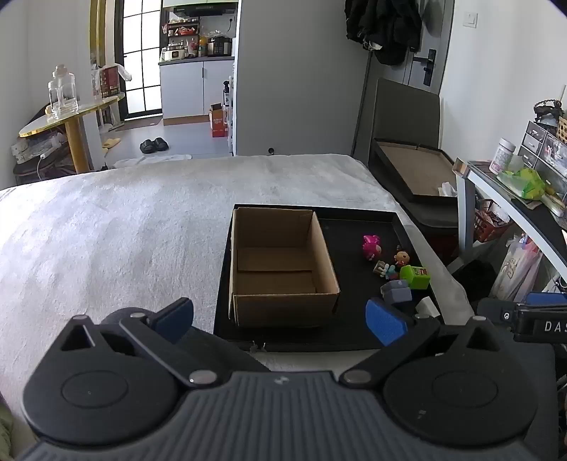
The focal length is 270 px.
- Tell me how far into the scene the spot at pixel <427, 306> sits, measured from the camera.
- Approximately 42.6 cm.
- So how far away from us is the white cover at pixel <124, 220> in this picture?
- Approximately 59.7 cm.
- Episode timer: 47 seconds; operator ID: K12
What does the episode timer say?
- 47 seconds
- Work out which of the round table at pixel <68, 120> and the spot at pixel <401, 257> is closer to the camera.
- The spot at pixel <401, 257>.
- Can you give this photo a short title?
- Robot arms at a workspace
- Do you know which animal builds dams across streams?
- Beavers build dams across streams.
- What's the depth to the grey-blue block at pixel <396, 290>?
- Approximately 44.0 cm.
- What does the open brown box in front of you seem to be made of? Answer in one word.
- Cardboard
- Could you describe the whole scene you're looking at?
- Two black robot arms with blue parts reach toward a dark work surface that holds an open box and a group of small colourful items. A light-coloured covering surrounds the work surface, and there is a cluttered desk on the right. In the background are a grey wall, a door with dark clothing hanging by it, and a kitchen area.
